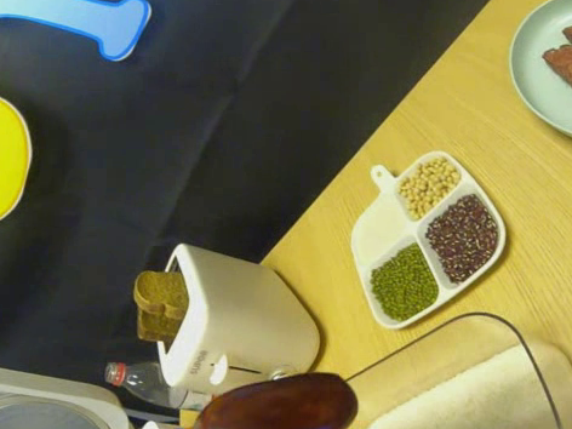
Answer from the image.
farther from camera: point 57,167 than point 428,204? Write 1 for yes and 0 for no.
1
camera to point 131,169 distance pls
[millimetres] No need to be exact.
568
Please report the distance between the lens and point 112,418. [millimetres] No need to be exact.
363
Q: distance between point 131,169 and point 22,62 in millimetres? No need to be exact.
264
